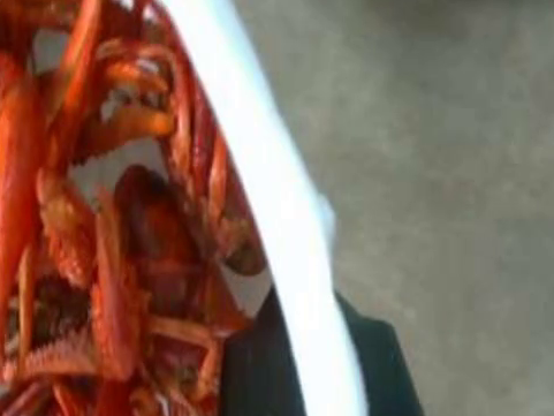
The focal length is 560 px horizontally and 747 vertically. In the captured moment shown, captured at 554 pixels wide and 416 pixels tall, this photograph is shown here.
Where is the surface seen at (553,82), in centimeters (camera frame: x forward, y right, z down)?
(70.1, 33.5, -11.2)

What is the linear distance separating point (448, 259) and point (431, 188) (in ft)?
0.257

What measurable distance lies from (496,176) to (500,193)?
0.054 ft

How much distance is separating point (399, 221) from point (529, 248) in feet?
0.557

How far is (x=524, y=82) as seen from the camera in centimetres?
71.7

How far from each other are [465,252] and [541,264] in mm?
94

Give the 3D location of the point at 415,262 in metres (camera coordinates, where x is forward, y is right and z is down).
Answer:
(0.805, 0.196, 0.060)

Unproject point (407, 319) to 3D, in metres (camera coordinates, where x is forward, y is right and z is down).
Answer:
(0.818, 0.189, 0.124)

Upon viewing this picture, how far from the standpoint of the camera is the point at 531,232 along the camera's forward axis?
0.734 m

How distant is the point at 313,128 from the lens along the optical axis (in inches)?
32.99

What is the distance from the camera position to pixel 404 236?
2.641 ft

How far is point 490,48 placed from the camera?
0.728m

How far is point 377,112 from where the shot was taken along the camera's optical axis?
79.5 centimetres

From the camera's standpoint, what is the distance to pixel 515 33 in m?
0.709

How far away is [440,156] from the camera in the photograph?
2.521 ft

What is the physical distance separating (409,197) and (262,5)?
299 millimetres

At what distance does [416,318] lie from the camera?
0.816 meters
